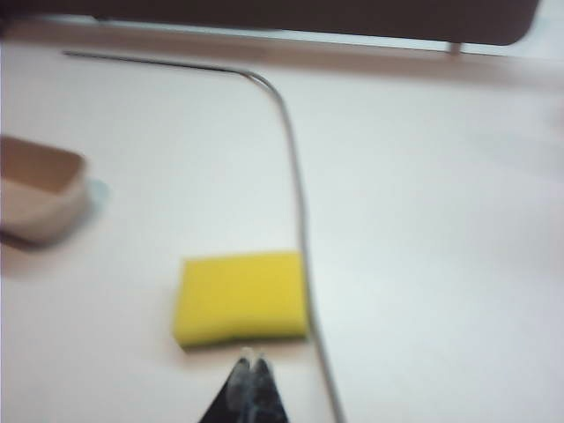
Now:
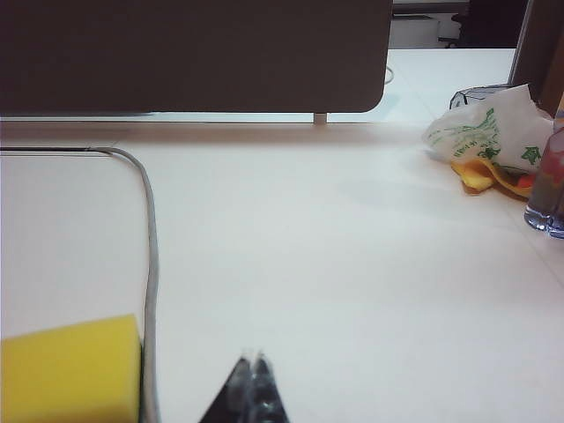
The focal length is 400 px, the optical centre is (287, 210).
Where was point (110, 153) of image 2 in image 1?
[249, 77]
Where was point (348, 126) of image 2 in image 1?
[485, 59]
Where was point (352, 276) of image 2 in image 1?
[471, 235]
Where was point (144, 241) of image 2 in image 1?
[289, 175]
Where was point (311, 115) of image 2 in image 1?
[446, 44]
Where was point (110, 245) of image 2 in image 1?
[262, 176]
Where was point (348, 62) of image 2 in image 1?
out of view
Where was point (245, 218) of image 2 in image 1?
[374, 162]
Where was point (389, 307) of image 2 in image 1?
[502, 270]
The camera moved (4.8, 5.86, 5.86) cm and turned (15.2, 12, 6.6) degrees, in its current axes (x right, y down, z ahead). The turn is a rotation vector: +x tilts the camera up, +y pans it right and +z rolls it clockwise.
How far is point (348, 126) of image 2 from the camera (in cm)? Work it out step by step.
In image 1: (485, 59)
Lens distortion: small
With the camera's turn undone = (485, 59) rotated by (-15.2, -12, -6.6) degrees = (370, 164)
Disparity in y = 164 - 126 = 38 px
Pixels from centre = 164 - 210 = -46 px
Depth = (focal length * move down - pixels from centre * move ahead) / disparity = (400 * 5.86 - (-46) * 5.86) / 38 = (2344 - (-269.56)) / 38 = 2613.56 / 38 = 68.8 cm
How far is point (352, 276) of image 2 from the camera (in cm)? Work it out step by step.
In image 1: (471, 235)
Lens distortion: small
With the camera's turn undone = (471, 235) rotated by (-15.2, -12, -6.6) degrees = (390, 324)
Disparity in y = 324 - 276 = 48 px
Pixels from centre = 324 - 210 = 114 px
Depth = (focal length * move down - pixels from centre * move ahead) / disparity = (400 * 5.86 - 114 * 5.86) / 48 = (2344 - 668.04) / 48 = 1675.96 / 48 = 34.9 cm
